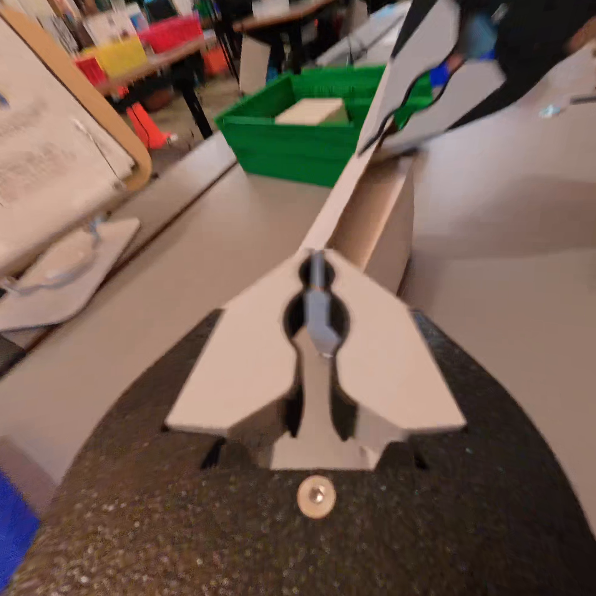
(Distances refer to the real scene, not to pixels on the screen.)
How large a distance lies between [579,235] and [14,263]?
0.602 metres

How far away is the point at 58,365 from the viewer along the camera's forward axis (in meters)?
0.378

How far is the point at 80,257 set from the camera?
20.01 inches

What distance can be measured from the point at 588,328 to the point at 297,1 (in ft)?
12.840

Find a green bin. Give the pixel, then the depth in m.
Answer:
[289, 151], 0.454 m

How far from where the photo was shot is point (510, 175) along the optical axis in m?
0.372

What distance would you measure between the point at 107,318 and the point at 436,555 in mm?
446

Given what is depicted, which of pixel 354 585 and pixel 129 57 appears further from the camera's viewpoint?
pixel 129 57

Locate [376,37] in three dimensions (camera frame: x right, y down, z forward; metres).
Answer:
(0.283, -0.930, 1.033)

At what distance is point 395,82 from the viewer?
0.197 m

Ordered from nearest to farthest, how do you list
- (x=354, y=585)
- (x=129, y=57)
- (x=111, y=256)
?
1. (x=354, y=585)
2. (x=111, y=256)
3. (x=129, y=57)

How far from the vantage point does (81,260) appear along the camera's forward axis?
50.2 centimetres

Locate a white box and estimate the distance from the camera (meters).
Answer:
(311,111), 0.535 meters

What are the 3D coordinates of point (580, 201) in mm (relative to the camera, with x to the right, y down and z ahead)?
(311, -107, 313)

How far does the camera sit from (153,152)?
10.165 ft

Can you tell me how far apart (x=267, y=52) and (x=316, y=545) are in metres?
3.804

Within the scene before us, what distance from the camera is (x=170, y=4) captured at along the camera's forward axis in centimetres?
438.8

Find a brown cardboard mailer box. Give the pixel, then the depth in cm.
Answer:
(390, 239), 23.4 cm

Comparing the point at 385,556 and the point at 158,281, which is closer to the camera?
the point at 385,556

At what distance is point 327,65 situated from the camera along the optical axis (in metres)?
0.920
